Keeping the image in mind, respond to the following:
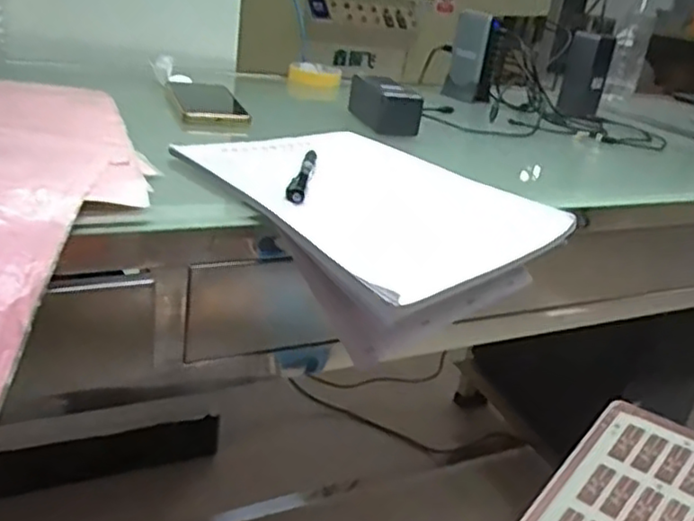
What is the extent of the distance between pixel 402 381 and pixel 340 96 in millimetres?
743

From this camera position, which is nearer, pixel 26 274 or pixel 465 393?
pixel 26 274

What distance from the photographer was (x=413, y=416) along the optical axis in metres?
1.61

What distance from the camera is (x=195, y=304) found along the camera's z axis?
54.3cm

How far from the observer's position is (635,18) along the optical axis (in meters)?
1.35

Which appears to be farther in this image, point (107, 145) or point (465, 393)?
point (465, 393)

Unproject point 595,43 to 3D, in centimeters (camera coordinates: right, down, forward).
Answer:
(38.8, -33.9, 108.6)

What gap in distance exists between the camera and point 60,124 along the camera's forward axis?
577mm

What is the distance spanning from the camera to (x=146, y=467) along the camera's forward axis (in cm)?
126.8

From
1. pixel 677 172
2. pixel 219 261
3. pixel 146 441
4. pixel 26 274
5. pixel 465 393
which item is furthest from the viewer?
pixel 465 393

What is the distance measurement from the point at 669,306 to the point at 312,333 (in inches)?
19.87

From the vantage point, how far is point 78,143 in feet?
1.80

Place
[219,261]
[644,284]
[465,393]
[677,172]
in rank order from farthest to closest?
1. [465,393]
2. [677,172]
3. [644,284]
4. [219,261]

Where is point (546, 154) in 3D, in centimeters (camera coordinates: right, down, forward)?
(35.5, -19.0, 123.7)

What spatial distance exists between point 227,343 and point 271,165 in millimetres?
196

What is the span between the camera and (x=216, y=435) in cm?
132.6

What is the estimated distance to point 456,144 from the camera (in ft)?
3.67

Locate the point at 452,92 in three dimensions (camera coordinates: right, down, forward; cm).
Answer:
(17.7, -28.3, 116.5)

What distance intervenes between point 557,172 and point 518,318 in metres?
0.62

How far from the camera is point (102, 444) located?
122.0 cm

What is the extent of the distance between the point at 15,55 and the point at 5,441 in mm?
643

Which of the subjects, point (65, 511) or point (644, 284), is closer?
point (644, 284)

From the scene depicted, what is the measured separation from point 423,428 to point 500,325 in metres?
0.96
